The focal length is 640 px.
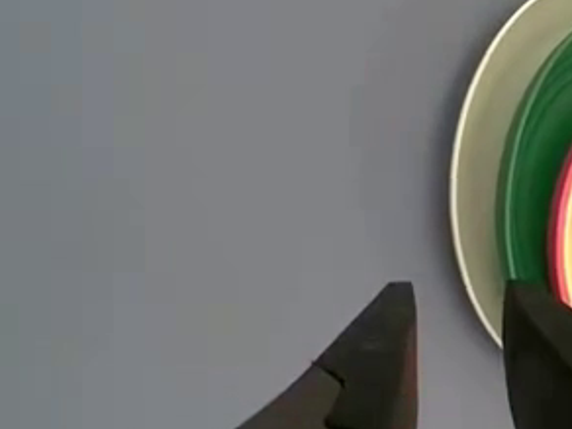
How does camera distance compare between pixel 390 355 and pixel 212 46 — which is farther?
pixel 212 46

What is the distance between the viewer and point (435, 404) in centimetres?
35.0

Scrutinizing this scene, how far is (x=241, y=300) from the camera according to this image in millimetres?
306

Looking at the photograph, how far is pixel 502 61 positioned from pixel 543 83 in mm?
26

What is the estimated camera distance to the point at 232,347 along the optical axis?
30.5 centimetres

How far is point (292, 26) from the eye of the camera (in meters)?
0.308

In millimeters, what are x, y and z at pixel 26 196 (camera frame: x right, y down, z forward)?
(-101, -7, 271)

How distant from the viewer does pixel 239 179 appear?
30.2 cm

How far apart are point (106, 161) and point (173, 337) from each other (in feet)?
0.269

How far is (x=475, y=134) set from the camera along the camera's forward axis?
1.116 feet

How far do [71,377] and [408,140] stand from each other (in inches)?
7.64

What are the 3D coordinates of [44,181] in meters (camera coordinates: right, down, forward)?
(-0.095, -0.013, 0.273)

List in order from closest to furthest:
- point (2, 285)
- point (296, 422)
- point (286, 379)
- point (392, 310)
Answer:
point (296, 422), point (392, 310), point (2, 285), point (286, 379)

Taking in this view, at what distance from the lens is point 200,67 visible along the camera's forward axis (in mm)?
293

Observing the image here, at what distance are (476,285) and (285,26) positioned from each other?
17.0 centimetres

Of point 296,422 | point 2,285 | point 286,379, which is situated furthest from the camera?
point 286,379

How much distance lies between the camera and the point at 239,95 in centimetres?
30.0

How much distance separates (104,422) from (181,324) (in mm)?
51

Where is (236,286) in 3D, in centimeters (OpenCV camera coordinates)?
(-2.2, 3.4, 30.4)

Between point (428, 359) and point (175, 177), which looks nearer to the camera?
point (175, 177)

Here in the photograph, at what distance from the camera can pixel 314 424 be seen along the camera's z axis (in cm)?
6.2

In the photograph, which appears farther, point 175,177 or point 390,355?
point 175,177

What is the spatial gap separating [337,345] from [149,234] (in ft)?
0.719
